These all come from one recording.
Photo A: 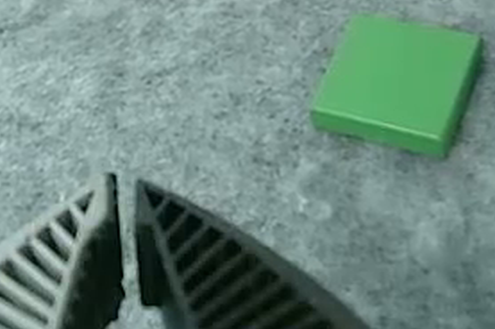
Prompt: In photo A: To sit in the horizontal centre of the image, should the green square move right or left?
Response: left

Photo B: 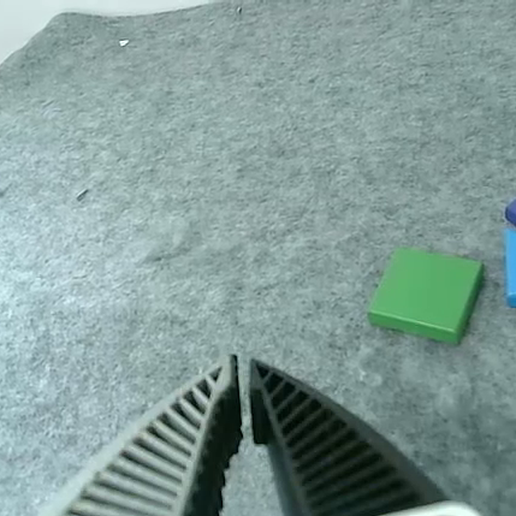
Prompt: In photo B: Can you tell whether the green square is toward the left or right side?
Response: right

